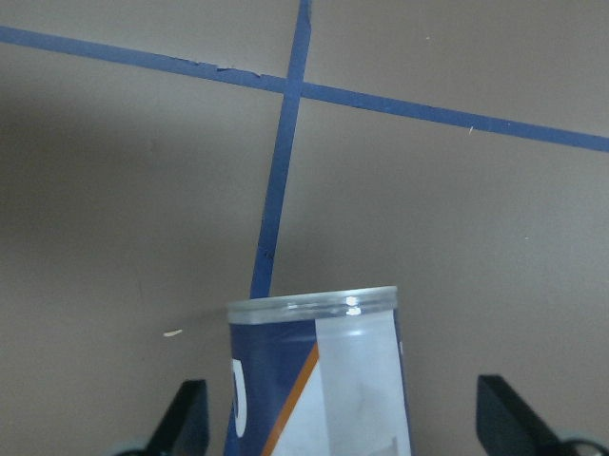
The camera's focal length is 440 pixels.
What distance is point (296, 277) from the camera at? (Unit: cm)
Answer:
24.4 cm
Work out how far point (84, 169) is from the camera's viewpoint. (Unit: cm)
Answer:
25.0 cm
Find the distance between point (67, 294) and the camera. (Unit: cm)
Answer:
23.4 cm
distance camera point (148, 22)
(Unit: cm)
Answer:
26.8 cm
